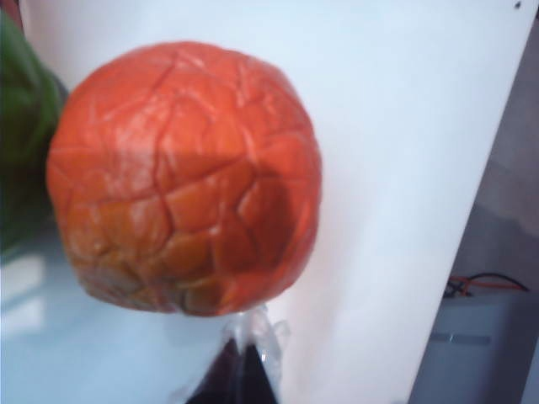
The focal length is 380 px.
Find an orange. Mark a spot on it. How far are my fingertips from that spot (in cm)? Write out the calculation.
Where the fingertips would meet: at (239, 356), depth ≈ 9.5 cm
Orange: at (184, 172), depth ≈ 7.3 cm
Ahead = object depth − fingertip depth = 7.3 − 9.5 = -2.2 cm
Right of the fingertips ≈ -0.8 cm
Down from the fingertips ≈ -4.4 cm
Distance = √(ahead² + right² + down²) = √((-2.2)² + (-0.8)² + (-4.4)²) = 5.0 cm
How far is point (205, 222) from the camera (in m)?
0.074
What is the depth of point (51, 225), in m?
0.132
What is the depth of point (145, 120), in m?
0.074
